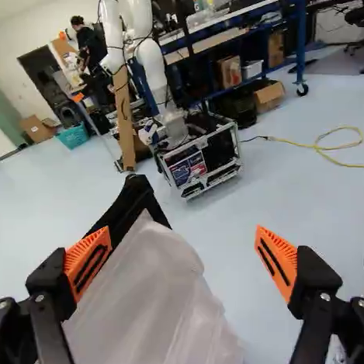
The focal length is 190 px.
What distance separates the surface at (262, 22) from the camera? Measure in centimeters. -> 184.4cm.
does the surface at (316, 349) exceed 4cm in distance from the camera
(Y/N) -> Y.
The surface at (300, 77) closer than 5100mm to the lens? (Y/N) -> Y.
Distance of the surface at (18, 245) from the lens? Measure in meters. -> 1.671m.
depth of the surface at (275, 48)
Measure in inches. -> 79.6in.
